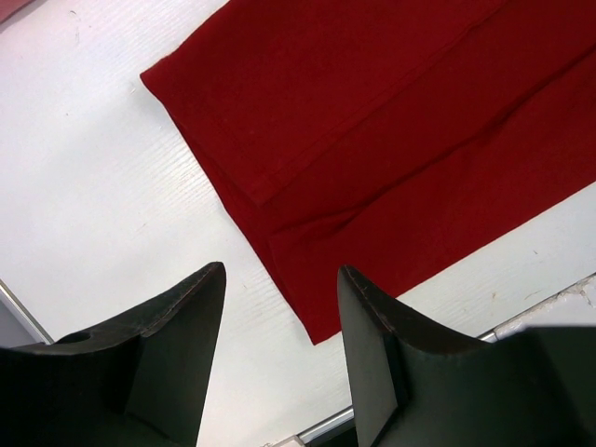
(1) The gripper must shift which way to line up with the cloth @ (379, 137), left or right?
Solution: Right.
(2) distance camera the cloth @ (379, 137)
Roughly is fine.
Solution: 27 centimetres.
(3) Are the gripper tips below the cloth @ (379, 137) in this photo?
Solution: Yes.
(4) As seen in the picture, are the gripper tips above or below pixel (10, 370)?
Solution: Above.
